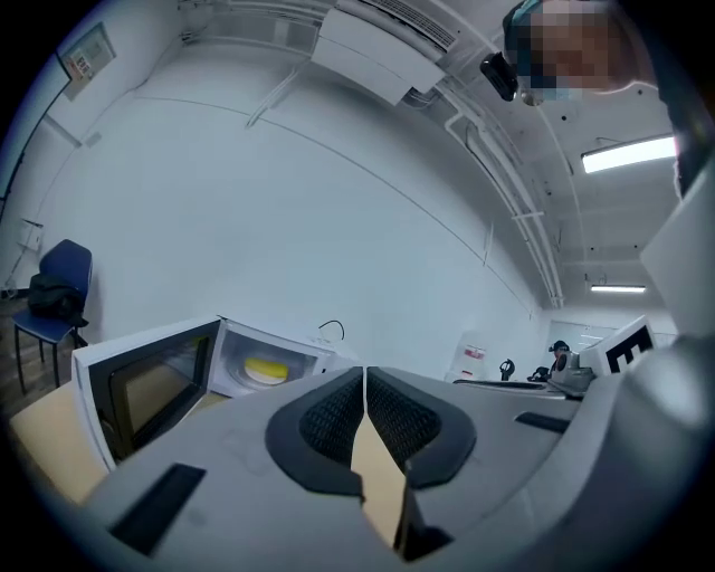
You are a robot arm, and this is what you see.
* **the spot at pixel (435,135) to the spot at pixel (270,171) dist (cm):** 171.5
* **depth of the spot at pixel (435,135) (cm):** 137.2
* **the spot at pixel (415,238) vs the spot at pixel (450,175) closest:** spot at pixel (415,238)
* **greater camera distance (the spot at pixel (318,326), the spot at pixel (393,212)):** spot at pixel (393,212)
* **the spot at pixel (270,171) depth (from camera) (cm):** 81.3
